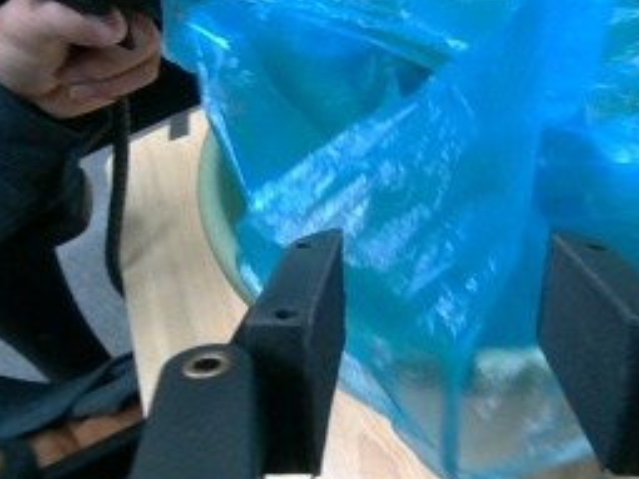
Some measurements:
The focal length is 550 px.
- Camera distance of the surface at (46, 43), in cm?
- Its depth is about 28.6 cm.
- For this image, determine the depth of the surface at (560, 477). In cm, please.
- 23.9 cm or so.
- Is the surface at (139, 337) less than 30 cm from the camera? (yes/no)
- no
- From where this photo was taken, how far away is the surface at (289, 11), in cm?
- About 21.6 cm from the camera.
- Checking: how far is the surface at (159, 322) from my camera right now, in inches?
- Estimated at 17.2 in.
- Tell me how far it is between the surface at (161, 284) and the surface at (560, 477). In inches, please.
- Straight line: 13.2 in.
